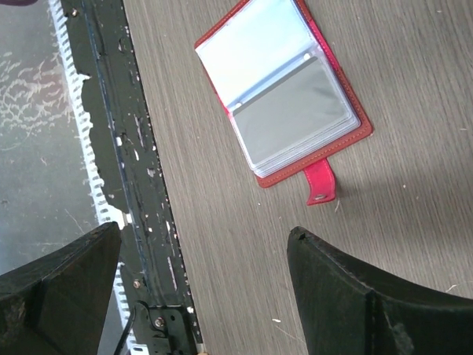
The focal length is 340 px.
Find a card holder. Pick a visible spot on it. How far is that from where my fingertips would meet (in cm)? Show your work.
Where the fingertips would meet: at (202, 234), depth ≈ 14.9 cm
Card holder: at (287, 98), depth ≈ 27.5 cm
Ahead = object depth - fingertip depth = 27.5 - 14.9 = 12.6 cm
Right of the fingertips ≈ 6.7 cm
Down from the fingertips ≈ -9.4 cm
Distance = √(ahead² + right² + down²) = √(12.6² + 6.7² + (-9.4)²) = 17.1 cm
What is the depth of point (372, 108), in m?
0.254
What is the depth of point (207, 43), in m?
0.314
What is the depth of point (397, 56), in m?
0.240
